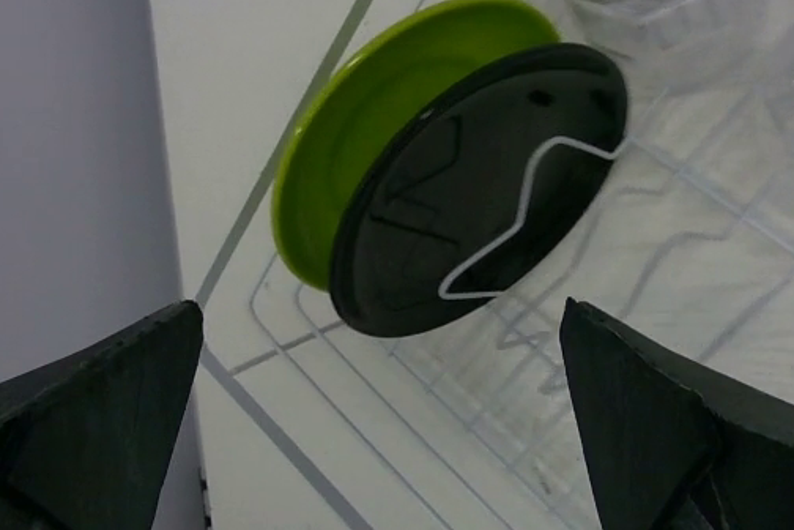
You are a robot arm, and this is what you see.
From the gripper's fingertips, which is farther away: the black plate at (437,197) or the lime-green plate at (429,51)?
=> the lime-green plate
Would you say my fingertips are to the right of the dish rack at (437,439)? True or false?
=> false
Which way, up or down in the image, would the lime-green plate at (429,51) have to slide to end up at the dish rack at (437,439)?
=> down
